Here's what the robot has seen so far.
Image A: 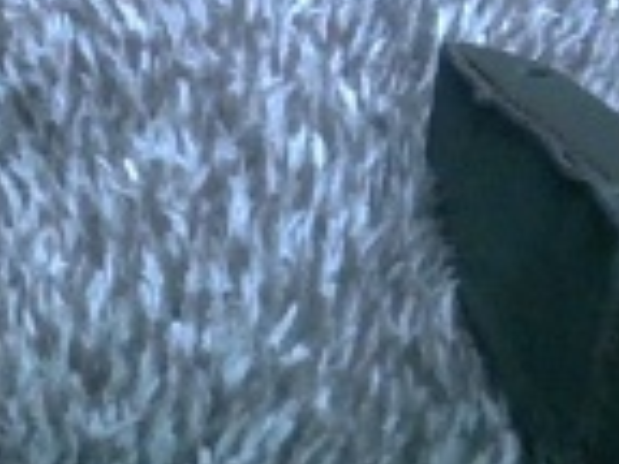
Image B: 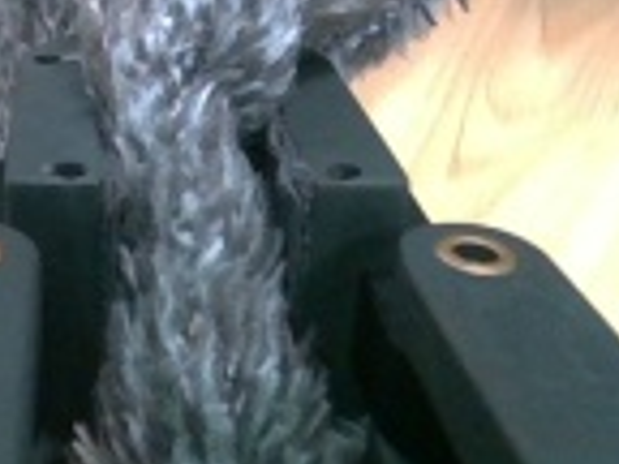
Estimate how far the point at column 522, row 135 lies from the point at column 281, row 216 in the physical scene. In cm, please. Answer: 18.7 cm
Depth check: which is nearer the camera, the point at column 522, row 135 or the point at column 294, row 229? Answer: The point at column 294, row 229
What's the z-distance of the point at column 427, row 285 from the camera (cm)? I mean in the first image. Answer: 9.3 cm
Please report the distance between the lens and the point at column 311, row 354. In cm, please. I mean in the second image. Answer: 8.8 cm
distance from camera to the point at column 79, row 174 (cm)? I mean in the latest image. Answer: 8.3 cm
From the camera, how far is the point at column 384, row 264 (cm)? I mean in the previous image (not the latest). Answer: 9.2 cm
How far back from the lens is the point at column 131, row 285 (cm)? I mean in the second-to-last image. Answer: 8.5 cm
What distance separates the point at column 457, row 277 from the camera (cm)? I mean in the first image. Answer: 9.3 cm
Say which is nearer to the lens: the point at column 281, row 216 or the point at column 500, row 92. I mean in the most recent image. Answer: The point at column 281, row 216
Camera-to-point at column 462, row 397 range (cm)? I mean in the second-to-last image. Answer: 8.8 cm
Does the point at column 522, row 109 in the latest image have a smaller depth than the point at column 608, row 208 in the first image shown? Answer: Nope
